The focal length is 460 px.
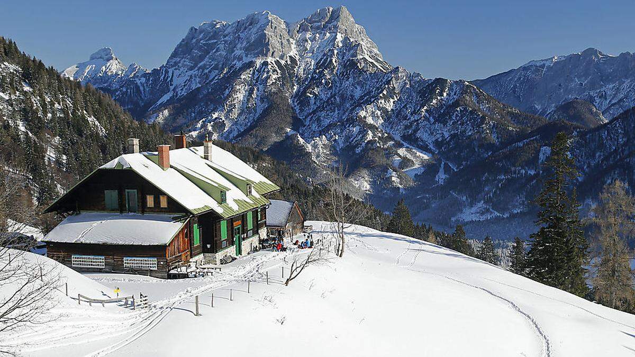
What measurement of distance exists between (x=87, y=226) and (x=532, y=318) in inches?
1305

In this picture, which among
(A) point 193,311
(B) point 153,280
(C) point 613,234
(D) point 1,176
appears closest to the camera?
(A) point 193,311

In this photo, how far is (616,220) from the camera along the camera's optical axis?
40750 millimetres

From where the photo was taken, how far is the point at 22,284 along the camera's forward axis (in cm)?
1981

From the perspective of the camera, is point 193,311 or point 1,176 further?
point 1,176

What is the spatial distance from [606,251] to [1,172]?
70.0m

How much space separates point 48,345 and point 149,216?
1858cm

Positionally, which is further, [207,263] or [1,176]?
[1,176]

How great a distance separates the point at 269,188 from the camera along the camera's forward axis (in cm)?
5184

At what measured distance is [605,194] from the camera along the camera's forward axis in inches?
1636

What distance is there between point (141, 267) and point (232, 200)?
10458 mm

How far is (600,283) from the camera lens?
40.4 meters

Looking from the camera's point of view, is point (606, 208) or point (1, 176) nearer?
point (606, 208)

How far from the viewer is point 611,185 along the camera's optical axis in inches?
1725

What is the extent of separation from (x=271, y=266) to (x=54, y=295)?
1608cm

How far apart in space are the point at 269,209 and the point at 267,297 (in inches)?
1174

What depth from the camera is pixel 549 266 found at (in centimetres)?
4566

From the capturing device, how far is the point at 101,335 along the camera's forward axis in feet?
63.0

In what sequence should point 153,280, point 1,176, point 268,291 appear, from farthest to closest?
point 1,176 > point 153,280 > point 268,291

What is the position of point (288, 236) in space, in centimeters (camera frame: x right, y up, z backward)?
(-350, -693, -5444)

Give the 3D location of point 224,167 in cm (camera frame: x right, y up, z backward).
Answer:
(-989, 113, -4866)

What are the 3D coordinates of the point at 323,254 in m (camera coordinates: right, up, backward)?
(0.53, -6.66, -39.97)

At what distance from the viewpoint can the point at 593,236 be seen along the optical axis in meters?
44.8
